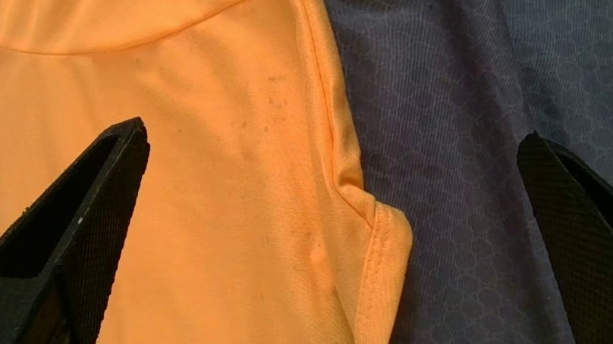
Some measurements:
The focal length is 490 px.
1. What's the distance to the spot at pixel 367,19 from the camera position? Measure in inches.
7.4 in
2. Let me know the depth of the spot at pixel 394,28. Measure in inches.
7.2 in
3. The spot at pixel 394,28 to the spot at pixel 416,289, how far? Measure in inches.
3.8 in
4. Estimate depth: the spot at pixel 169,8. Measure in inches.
8.3 in
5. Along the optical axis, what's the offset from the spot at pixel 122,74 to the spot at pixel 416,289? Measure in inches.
-1.5 in
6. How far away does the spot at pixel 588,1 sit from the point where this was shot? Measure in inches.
6.6 in
